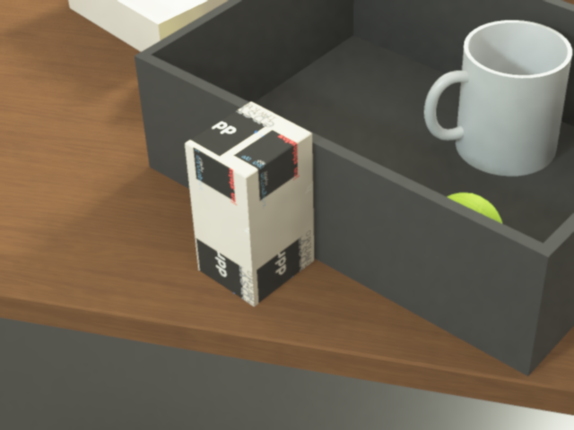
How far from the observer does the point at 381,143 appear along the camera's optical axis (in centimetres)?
104.2

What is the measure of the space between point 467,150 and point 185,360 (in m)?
0.816

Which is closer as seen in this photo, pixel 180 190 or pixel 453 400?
pixel 180 190

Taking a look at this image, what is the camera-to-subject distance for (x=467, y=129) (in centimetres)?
99.7

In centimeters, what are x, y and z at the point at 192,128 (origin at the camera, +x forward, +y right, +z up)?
(95.1, -8.0, 7.3)

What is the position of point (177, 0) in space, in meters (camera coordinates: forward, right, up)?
(1.253, -0.122, 0.239)

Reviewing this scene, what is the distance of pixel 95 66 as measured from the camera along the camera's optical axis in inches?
45.69

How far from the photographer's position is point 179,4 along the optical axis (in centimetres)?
124.7

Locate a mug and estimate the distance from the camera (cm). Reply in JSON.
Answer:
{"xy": [507, 105], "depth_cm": 95.3}

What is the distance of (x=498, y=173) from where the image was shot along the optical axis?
1002mm

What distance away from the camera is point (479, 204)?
88.0 cm

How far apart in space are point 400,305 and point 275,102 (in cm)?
29.6

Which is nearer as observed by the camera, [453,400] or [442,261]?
[442,261]

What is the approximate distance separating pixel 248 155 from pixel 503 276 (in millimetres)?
203

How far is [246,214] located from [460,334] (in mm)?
188

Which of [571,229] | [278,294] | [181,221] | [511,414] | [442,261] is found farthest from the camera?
[511,414]

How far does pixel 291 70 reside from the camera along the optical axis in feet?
3.694

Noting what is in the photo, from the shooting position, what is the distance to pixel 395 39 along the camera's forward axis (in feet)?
3.770
